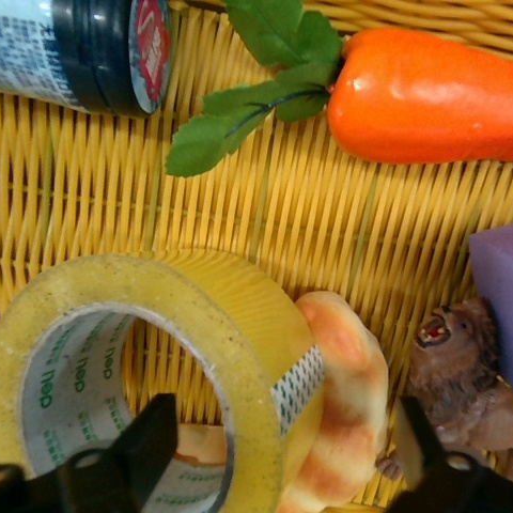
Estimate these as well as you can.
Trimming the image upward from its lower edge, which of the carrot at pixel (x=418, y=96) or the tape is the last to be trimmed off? The carrot.
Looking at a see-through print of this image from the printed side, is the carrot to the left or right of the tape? Right.
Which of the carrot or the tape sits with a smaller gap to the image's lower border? The tape.
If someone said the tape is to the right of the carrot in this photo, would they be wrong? Yes.
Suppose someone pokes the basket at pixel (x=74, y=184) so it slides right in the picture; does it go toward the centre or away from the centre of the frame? Toward the centre.
